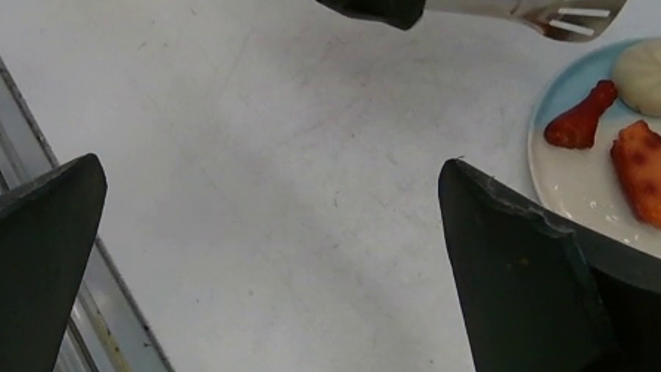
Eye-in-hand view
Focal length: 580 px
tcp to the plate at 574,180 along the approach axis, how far 13.2 cm
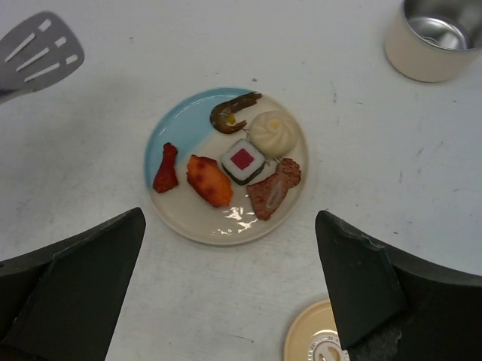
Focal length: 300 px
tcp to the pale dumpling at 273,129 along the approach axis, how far 18.2 cm
